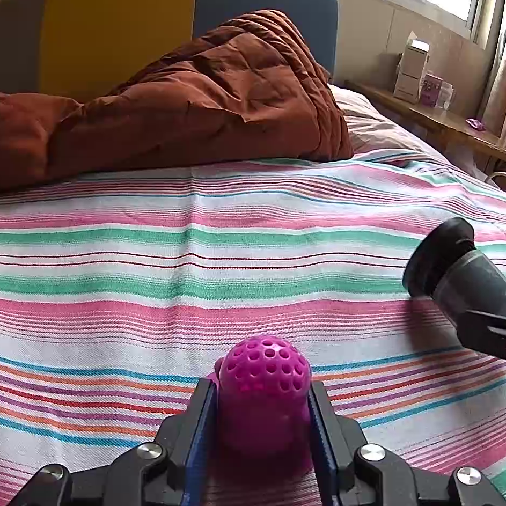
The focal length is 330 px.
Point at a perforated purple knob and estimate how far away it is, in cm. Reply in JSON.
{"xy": [265, 378], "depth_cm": 9.4}
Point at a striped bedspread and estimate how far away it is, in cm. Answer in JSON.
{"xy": [66, 317], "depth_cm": 14.0}
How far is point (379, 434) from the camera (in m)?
0.124
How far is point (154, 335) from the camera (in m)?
0.143
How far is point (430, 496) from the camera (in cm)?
6.4
